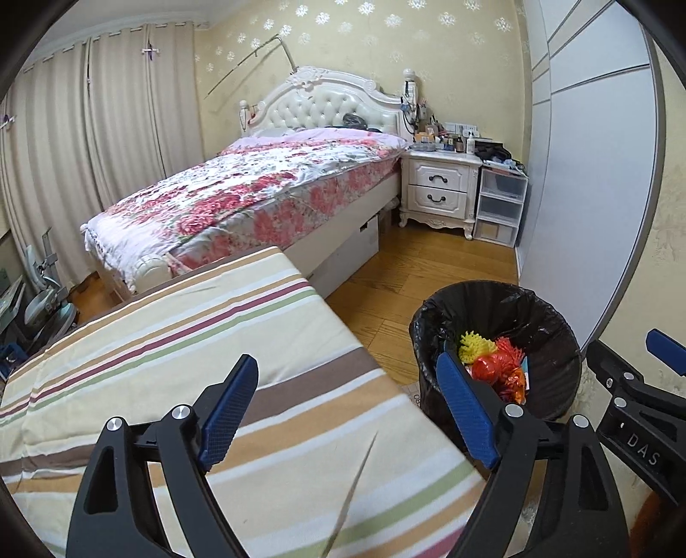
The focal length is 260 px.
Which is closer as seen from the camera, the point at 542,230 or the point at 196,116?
the point at 542,230

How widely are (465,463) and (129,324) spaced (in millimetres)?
438

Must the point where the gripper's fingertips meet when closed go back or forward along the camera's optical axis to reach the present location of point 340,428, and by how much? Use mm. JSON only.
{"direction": "forward", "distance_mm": 48}

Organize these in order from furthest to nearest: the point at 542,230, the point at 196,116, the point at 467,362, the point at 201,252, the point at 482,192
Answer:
the point at 196,116 → the point at 482,192 → the point at 542,230 → the point at 201,252 → the point at 467,362

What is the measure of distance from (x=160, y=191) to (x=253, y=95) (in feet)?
6.254

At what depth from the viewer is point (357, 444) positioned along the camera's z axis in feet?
0.548

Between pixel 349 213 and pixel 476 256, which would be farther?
pixel 476 256

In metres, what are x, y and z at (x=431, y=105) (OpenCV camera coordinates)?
(0.653, -1.405, 1.596)

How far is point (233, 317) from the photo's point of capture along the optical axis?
28.8 centimetres

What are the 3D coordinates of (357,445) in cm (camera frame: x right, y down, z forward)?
(0.8, 11.3, 16.7)

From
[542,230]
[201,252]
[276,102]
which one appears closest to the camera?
[201,252]

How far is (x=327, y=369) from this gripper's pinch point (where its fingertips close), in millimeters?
102

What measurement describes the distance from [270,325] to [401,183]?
176.7cm

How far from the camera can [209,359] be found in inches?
9.42

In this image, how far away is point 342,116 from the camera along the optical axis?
6.149 feet

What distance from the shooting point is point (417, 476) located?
14.2 cm

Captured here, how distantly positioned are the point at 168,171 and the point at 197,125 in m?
0.692

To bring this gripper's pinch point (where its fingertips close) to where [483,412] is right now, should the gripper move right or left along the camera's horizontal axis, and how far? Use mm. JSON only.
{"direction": "right", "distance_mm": 45}

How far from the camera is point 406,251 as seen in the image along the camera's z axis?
1.598 meters

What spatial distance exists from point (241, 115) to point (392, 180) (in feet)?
6.707

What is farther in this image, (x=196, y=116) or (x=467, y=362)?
(x=196, y=116)

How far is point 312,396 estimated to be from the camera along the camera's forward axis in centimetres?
20.3

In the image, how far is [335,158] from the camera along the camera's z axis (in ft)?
3.529

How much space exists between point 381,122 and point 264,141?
0.998m

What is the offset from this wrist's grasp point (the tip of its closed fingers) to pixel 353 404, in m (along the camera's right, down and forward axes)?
(0.006, 0.057, 0.064)

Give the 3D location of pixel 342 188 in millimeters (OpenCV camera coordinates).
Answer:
(-17, -434, 1088)

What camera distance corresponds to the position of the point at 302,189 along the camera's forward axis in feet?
2.848
